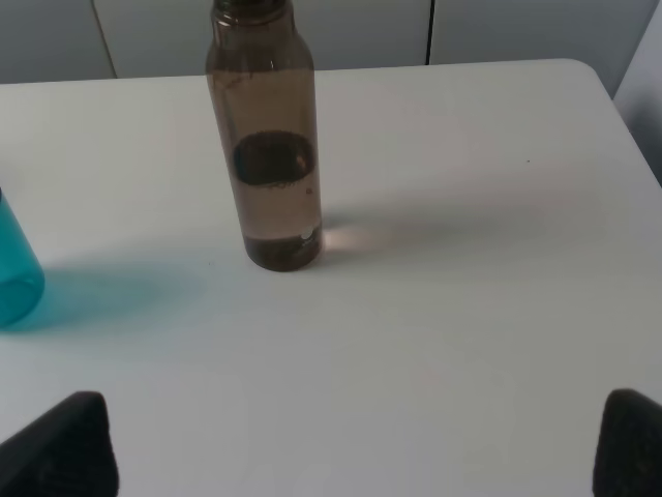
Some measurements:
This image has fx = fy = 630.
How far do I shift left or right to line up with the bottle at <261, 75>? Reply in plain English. Just about 35 millimeters to the left.
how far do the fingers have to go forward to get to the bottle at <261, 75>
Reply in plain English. 274 millimeters.
